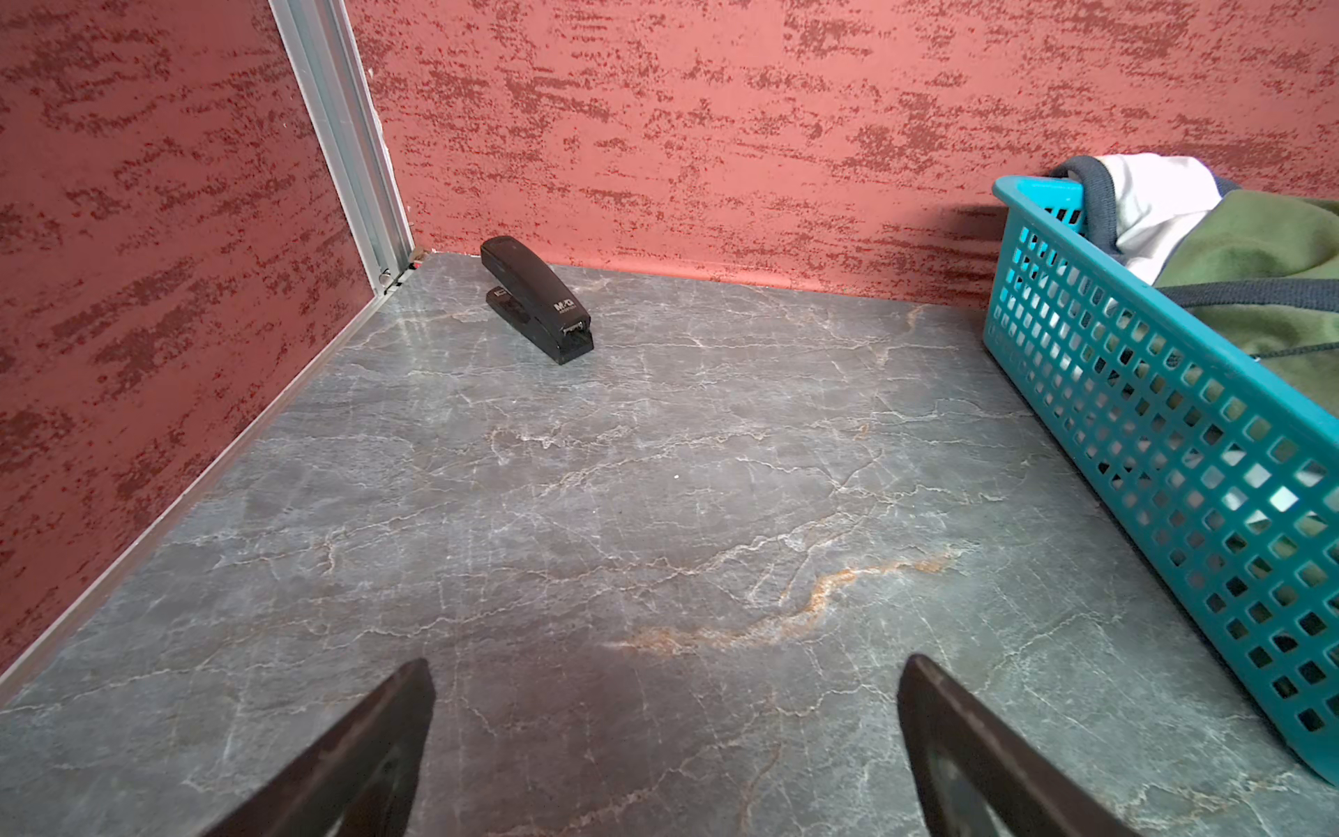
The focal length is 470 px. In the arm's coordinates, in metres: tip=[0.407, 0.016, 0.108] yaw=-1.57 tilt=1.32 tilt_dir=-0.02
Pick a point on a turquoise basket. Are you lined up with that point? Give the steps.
Turquoise basket: pixel (1201, 448)
Going straight down, the gripper lands at: (641, 811)
Error right in the image ~ 0.238 m
Error up in the image ~ 0.105 m
Image right, in the arm's axes = (cos(yaw), sin(yaw)) = (cos(-1.57), sin(-1.57)) = (0.001, -1.000)
Image up, in the arm's axes = (-sin(yaw), cos(yaw)) = (1.000, 0.001)
Move = error right * image right + error up * image up = 0.238 * (0.001, -1.000) + 0.105 * (1.000, 0.001) = (0.105, -0.238) m
Target = tip + move = (0.407, 0.016) + (0.105, -0.238) = (0.512, -0.222) m
Distance to move = sqrt(0.105**2 + (-0.238)**2) = 0.260 m
Lined up (within 0.02 m)? 0.260 >= 0.02, so no
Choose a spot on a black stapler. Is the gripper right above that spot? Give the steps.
Black stapler: pixel (532, 300)
Going straight down, the gripper lands at: (641, 811)
Error right in the image ~ -0.082 m
Error up in the image ~ 0.251 m
Image right, in the arm's axes = (cos(yaw), sin(yaw)) = (cos(-1.57), sin(-1.57)) = (0.001, -1.000)
Image up, in the arm's axes = (-sin(yaw), cos(yaw)) = (1.000, 0.001)
Move = error right * image right + error up * image up = -0.082 * (0.001, -1.000) + 0.251 * (1.000, 0.001) = (0.251, 0.082) m
Target = tip + move = (0.407, 0.016) + (0.251, 0.082) = (0.658, 0.098) m
Distance to move = sqrt(0.251**2 + 0.082**2) = 0.264 m
Lined up (within 0.02 m)? 0.264 >= 0.02, so no
